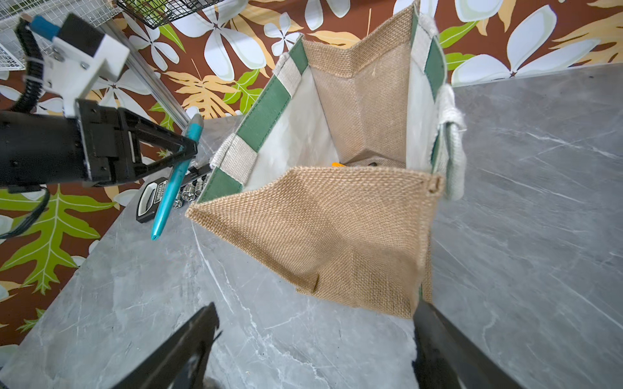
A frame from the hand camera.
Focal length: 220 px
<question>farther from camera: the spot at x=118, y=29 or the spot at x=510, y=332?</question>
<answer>The spot at x=118, y=29</answer>
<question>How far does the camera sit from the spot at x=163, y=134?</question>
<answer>Approx. 9.4 inches</answer>
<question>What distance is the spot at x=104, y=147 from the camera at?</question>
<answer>Approx. 7.7 inches</answer>
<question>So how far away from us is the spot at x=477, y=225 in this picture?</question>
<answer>Approx. 12.4 inches</answer>
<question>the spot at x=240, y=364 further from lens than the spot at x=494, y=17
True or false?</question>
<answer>False</answer>
